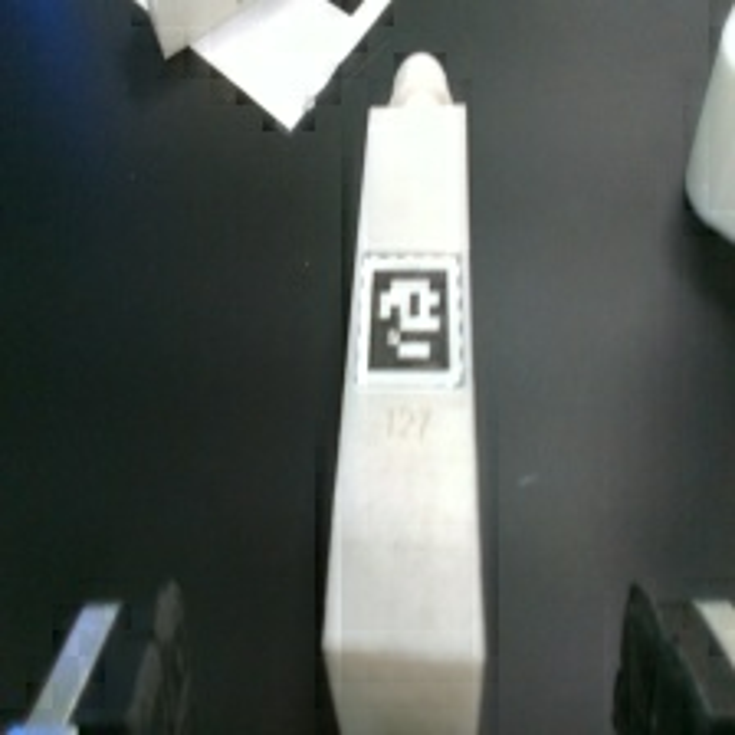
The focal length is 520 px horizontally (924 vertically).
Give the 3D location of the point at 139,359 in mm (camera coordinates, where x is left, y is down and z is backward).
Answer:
(79, 0, -175)

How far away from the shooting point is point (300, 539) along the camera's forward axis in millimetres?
144

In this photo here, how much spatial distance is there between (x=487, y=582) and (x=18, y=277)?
7.15 inches

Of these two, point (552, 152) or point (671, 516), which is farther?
point (552, 152)

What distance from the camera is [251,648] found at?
0.134m

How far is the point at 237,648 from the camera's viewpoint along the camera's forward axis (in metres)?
0.134

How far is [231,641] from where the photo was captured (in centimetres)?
13.5

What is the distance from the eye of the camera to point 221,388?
0.167 m

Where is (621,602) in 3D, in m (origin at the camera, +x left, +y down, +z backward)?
(-0.062, 0.034, -0.130)

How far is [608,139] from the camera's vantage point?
19.6 cm

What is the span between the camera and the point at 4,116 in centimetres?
23.9

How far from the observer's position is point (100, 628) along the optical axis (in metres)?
0.076

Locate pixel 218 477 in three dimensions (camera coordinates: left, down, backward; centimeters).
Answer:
(4.6, 1.9, -15.4)

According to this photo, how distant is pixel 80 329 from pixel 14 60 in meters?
0.132

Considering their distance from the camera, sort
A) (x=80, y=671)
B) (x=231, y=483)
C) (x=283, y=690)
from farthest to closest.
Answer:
(x=231, y=483) → (x=283, y=690) → (x=80, y=671)

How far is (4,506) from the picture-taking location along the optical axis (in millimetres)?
157

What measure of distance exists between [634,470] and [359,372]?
79 mm

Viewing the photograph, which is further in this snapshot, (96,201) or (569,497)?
(96,201)

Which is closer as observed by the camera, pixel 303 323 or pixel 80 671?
pixel 80 671

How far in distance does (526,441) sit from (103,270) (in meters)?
0.154

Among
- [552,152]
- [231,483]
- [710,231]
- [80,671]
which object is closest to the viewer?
[80,671]

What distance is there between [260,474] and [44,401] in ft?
0.256

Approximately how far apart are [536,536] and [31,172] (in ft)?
0.715
